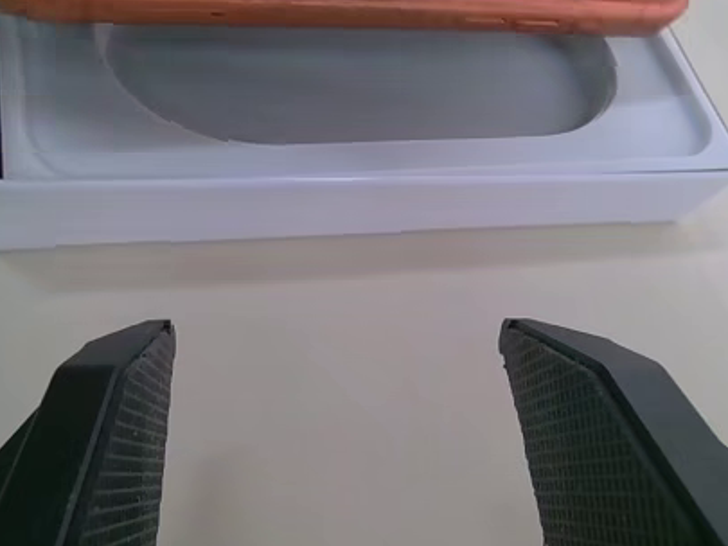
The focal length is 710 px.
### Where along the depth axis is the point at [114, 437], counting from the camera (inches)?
2.6 inches

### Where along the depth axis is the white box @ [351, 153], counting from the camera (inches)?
6.3 inches

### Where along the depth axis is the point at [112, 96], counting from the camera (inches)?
5.8 inches

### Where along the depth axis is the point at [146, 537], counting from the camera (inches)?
2.9 inches

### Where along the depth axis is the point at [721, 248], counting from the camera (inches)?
8.2 inches

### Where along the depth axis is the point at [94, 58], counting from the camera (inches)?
5.9 inches

